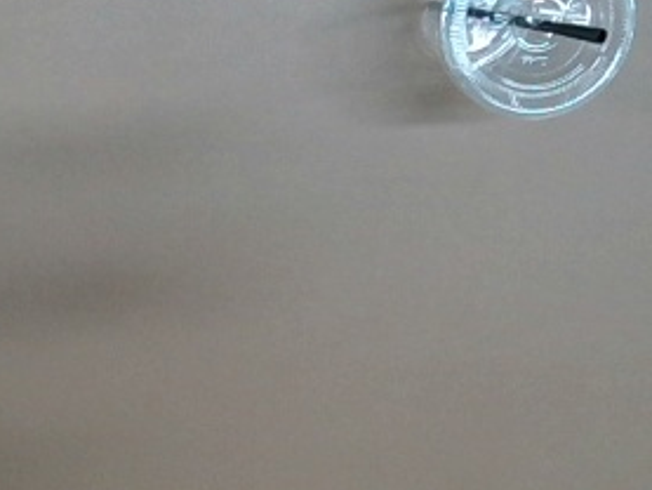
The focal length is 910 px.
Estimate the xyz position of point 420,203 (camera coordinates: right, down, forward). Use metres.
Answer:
(0.062, -0.029, 0.639)

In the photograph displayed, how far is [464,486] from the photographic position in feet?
2.289

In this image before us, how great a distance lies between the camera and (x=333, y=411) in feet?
2.207

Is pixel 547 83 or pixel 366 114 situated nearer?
pixel 547 83

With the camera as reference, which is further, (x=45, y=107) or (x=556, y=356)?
(x=556, y=356)

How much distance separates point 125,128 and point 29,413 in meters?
0.223

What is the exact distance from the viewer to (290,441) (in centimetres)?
67.6

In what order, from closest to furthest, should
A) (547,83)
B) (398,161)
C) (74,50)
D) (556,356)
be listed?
(547,83) → (74,50) → (398,161) → (556,356)

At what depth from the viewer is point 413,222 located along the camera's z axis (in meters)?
0.642

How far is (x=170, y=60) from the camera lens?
1.956 ft

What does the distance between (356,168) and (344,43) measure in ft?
0.278

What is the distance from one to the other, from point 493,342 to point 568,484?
0.126 m

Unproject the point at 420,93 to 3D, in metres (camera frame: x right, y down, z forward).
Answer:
(0.061, -0.102, 0.619)

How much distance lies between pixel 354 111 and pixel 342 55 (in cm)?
3.9

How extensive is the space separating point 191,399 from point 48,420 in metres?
0.107

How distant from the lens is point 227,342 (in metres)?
0.652

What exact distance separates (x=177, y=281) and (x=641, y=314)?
32.6 centimetres

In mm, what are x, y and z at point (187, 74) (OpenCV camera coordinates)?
(-94, -114, 600)

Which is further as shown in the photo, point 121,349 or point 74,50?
point 121,349

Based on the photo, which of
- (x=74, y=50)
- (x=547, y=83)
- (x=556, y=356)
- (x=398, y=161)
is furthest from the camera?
(x=556, y=356)

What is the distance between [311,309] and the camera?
65.1 cm

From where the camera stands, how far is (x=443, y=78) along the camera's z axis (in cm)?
61.8

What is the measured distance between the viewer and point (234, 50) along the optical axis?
0.599 m
